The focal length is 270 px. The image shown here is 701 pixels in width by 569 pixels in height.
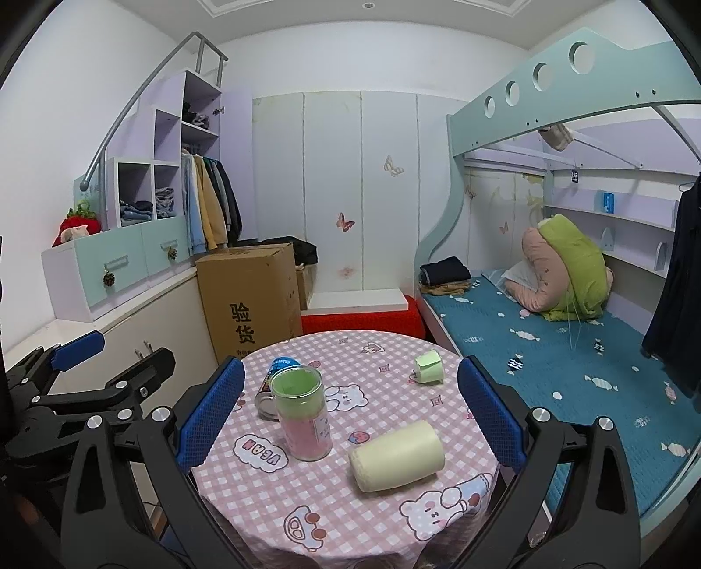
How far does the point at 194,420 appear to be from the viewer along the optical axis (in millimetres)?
69

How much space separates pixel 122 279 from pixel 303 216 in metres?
1.277

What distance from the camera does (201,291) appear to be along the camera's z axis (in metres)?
1.214

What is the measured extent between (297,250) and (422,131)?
1208 mm

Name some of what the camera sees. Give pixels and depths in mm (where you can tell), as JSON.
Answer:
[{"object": "small green box", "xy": [430, 367], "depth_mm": 468}, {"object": "cardboard box", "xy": [252, 293], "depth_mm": 1209}, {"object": "round table", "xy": [377, 521]}, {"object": "clear jar", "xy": [302, 416]}, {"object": "bunk bed", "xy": [570, 350], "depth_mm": 910}, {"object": "pale cream cup", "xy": [397, 455], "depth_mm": 263}]

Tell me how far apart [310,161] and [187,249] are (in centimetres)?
99.9

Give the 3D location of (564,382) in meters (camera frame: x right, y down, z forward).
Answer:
(0.820, 0.385, 0.733)

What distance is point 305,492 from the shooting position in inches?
10.67

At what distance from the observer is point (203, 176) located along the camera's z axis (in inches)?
50.61

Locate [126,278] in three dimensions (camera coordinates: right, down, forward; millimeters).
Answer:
(-900, -13, 804)

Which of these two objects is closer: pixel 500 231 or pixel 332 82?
pixel 332 82

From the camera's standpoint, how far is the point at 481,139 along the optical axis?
119.6cm

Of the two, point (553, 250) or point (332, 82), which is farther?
point (332, 82)

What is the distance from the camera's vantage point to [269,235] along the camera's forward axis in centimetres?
185.2

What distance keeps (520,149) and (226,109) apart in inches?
78.47

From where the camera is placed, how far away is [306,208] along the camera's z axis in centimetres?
181.1

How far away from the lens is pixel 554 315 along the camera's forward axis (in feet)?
3.919

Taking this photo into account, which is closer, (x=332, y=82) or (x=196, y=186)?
(x=196, y=186)
